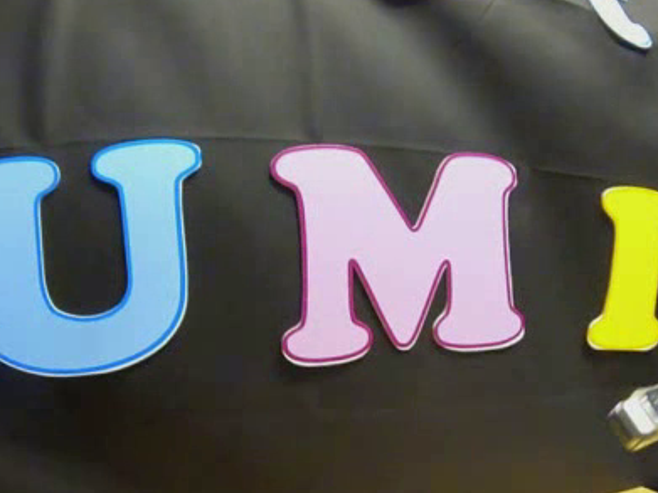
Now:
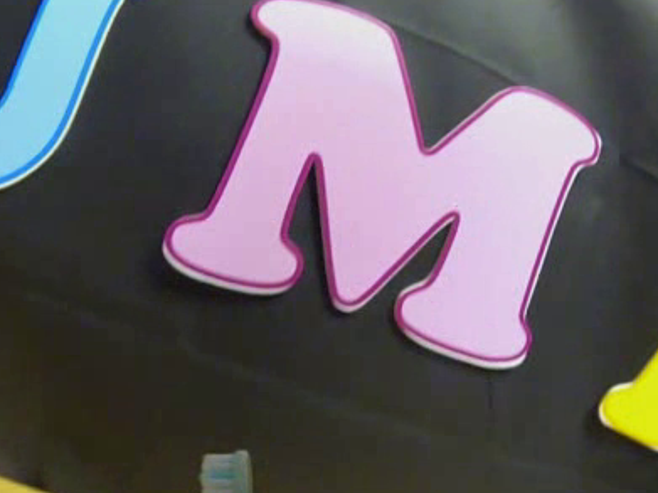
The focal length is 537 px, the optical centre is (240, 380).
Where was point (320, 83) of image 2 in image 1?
[335, 209]
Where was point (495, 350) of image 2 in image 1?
[504, 335]
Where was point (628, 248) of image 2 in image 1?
[559, 228]
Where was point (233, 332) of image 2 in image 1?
[343, 391]
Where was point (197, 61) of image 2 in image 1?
[247, 217]
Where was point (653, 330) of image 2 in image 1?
[600, 274]
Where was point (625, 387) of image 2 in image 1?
[598, 320]
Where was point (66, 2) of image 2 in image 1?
[138, 197]
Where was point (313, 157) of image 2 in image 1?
[351, 261]
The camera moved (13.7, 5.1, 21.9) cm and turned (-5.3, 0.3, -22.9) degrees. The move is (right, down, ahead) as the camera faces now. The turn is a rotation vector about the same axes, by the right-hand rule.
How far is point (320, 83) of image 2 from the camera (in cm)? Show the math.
Same point in image 1: (335, 209)
Lens distortion: too large to triangulate
Depth by eye ≈ 38.4 cm
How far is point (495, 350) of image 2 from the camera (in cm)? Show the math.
Same point in image 1: (504, 335)
Lens distortion: too large to triangulate
Depth by eye ≈ 46.4 cm
